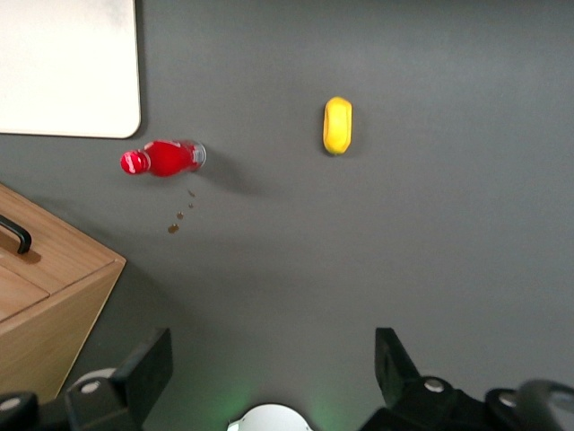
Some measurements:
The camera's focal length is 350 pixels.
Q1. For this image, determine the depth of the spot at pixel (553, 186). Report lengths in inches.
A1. approximately 21.3 inches

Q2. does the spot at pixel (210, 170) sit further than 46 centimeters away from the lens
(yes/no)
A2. yes

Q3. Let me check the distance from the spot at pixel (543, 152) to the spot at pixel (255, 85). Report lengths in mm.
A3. approximately 462 millimeters

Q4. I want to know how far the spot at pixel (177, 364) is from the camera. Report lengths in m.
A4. approximately 0.667 meters

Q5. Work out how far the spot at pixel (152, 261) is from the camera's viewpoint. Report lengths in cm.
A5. approximately 62.4 centimeters

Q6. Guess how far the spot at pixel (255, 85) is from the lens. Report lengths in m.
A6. approximately 0.543 meters

